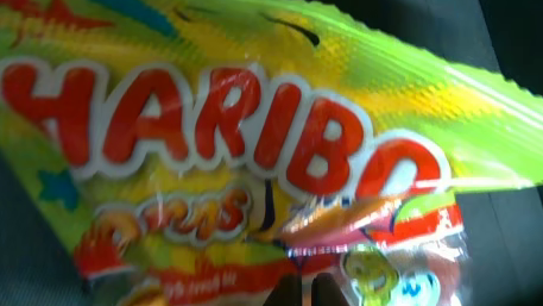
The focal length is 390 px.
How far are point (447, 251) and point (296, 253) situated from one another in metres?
0.048

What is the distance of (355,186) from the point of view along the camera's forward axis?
0.339 feet

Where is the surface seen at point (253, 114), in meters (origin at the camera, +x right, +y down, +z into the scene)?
(-0.004, -0.010, 0.102)

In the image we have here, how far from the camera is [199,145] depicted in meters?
0.104

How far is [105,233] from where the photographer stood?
0.107 meters

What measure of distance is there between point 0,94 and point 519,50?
142mm

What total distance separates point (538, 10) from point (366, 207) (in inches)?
2.80

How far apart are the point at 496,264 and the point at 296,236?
0.252 ft

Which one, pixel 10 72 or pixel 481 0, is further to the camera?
pixel 481 0

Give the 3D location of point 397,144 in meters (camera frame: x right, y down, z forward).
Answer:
(0.033, -0.002, 0.099)

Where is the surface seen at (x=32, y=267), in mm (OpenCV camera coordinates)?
(-68, 33, 116)

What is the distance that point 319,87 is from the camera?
0.322 feet

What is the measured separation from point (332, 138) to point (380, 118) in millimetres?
14

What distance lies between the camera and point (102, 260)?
0.357 feet

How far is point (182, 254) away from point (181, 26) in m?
0.060

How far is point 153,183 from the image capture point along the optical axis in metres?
0.104

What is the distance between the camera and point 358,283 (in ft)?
0.364

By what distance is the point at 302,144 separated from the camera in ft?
0.334

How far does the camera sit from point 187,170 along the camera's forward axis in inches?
4.12
